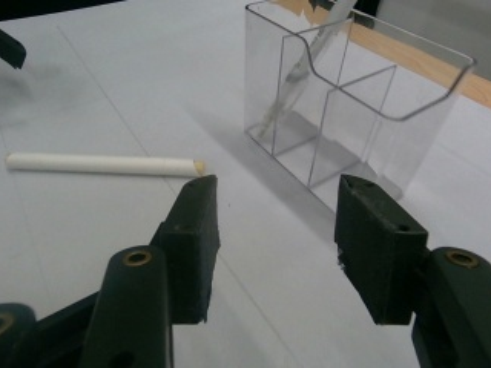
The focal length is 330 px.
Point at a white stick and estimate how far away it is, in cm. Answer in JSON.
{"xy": [103, 164], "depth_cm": 24.3}
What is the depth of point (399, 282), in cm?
7.4
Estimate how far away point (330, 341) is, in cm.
16.9
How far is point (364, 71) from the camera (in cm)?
22.8
